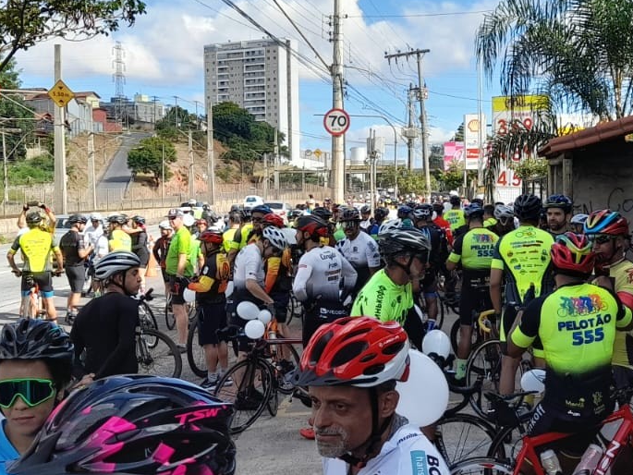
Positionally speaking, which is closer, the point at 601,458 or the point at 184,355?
the point at 601,458

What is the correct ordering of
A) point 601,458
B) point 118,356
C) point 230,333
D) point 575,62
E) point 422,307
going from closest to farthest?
point 601,458
point 118,356
point 230,333
point 422,307
point 575,62

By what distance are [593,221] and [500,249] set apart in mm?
2210

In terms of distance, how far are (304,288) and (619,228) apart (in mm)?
3535

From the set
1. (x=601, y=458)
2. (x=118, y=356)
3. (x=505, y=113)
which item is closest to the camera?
(x=601, y=458)

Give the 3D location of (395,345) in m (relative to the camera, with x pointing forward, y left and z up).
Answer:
(2.69, -0.23, -0.31)

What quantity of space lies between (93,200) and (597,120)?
34363 millimetres

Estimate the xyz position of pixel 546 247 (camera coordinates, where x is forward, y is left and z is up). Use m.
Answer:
(8.25, -2.08, -0.09)

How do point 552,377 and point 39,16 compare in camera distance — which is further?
point 39,16

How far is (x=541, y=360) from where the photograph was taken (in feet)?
17.9

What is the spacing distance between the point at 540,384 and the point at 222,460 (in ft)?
11.2

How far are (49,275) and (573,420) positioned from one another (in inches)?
405

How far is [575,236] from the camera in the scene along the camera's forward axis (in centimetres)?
511

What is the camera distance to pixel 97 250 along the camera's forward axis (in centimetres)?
1611

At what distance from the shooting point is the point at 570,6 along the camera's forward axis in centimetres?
1898

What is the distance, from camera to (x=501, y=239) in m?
9.05

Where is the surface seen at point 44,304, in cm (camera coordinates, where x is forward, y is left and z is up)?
(1392, 392, -97)

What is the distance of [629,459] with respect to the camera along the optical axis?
5.05 m

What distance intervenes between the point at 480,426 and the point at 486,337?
13.8ft

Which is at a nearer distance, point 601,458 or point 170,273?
point 601,458

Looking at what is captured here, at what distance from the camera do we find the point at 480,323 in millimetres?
10215

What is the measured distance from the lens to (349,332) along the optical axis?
108 inches

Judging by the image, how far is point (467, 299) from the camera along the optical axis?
1056 cm
